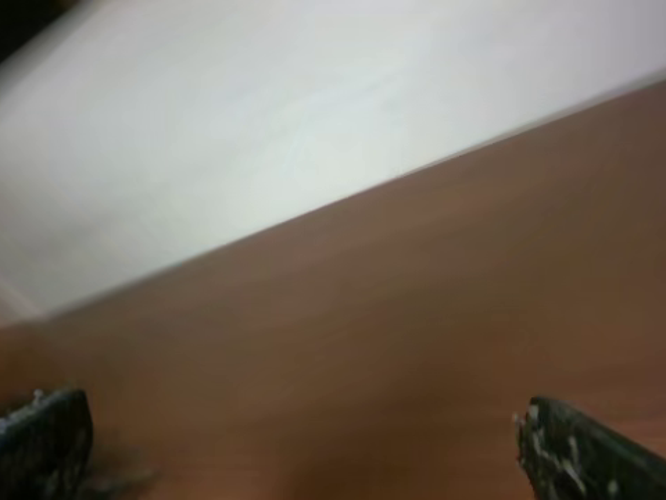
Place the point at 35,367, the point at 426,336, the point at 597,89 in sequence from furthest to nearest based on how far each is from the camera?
the point at 35,367
the point at 597,89
the point at 426,336

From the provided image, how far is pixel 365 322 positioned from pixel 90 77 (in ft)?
1.804

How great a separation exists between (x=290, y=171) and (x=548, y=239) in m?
0.389

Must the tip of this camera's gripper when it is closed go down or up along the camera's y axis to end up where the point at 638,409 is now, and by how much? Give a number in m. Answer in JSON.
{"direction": "down", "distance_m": 0.048}

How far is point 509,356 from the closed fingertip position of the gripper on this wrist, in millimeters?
245

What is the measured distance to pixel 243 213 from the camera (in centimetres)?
72.4

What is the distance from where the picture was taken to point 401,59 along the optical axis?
0.546 meters

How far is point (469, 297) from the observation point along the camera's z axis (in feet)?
1.207

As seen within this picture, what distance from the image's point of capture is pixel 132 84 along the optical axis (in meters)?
0.632

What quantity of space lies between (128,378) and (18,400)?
268mm

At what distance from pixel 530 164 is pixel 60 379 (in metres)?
0.696

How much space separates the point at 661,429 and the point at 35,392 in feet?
2.510

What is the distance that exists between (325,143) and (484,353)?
399mm

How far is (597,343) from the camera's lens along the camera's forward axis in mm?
281

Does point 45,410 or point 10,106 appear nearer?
point 45,410

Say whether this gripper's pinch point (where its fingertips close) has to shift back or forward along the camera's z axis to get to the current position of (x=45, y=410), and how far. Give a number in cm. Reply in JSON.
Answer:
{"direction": "back", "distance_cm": 1.8}

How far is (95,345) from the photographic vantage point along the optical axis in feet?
2.266

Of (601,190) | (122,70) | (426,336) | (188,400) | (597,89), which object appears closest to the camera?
(426,336)

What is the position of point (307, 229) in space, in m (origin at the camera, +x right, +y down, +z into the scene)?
(-0.037, -0.028, 0.636)

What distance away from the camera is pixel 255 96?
1.994 ft

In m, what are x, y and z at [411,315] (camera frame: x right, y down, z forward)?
(0.066, 0.056, 0.385)

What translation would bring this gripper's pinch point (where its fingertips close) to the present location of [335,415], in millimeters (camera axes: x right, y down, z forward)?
(6, 89, 242)

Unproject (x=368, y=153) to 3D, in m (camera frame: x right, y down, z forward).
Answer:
(0.048, -0.133, 0.624)

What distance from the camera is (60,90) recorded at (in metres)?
0.662

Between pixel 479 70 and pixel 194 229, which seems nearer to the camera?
pixel 479 70

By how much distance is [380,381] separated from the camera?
13.47 inches

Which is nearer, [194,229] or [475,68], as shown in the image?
[475,68]
